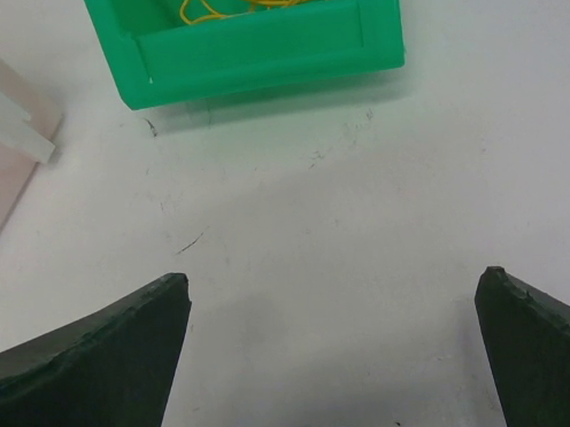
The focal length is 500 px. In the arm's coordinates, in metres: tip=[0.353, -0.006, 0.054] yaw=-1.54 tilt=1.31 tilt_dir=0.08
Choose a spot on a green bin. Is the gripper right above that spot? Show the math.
Green bin: at (331, 38)
Spot straight below the gripper: (357, 313)
Error right in the picture ≈ -0.002 m
Error up in the picture ≈ 0.100 m
Picture right, in the arm's axes = (cos(yaw), sin(yaw)) = (cos(-1.54), sin(-1.54)) = (0.031, -1.000)
Picture up, in the arm's axes = (-sin(yaw), cos(yaw)) = (1.000, 0.031)
Move = error right · picture right + error up · picture up = -0.002 · (0.031, -1.000) + 0.100 · (1.000, 0.031) = (0.100, 0.005) m
New position = tip + move = (0.353, -0.006) + (0.100, 0.005) = (0.453, -0.001) m
Distance to move = √(0.100² + 0.005²) = 0.100 m
Lined up (within 0.02 m)? 0.100 ≥ 0.02, so no
